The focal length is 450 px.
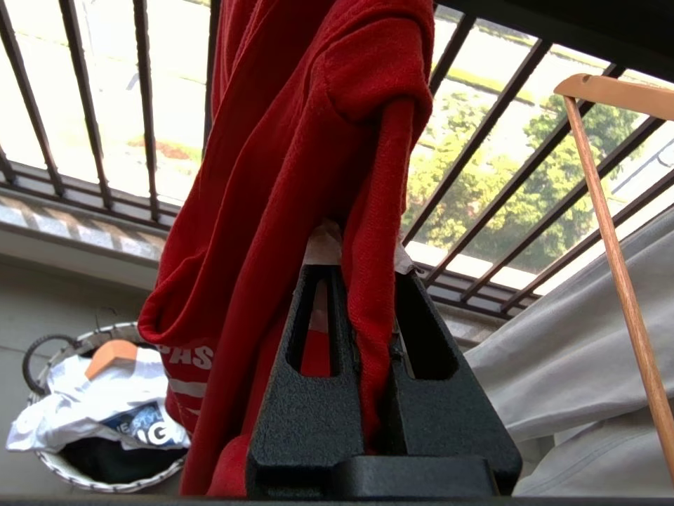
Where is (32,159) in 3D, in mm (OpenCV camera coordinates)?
(-790, -242, 1142)

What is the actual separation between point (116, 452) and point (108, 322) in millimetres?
517

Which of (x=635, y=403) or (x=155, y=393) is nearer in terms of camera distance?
(x=635, y=403)

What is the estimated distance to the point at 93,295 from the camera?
1331mm

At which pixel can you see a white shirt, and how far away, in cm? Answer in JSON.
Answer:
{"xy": [95, 414], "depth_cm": 87.1}

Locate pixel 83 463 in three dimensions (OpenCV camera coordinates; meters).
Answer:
(-0.499, 0.415, 0.870)

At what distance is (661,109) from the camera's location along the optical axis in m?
0.315

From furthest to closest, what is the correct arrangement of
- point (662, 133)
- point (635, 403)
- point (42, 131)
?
point (42, 131), point (662, 133), point (635, 403)

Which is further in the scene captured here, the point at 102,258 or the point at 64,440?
the point at 102,258

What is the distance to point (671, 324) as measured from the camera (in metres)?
0.461

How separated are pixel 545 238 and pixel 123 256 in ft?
3.411

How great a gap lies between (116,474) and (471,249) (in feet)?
3.039

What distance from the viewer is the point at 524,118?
2.738 ft

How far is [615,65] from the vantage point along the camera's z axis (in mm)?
710

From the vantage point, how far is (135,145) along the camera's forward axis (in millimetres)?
1027

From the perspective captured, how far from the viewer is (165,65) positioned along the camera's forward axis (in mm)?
838

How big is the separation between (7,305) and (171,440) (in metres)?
0.752

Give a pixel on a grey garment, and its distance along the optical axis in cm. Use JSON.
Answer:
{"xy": [583, 348], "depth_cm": 55.9}

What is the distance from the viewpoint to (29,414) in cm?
85.3
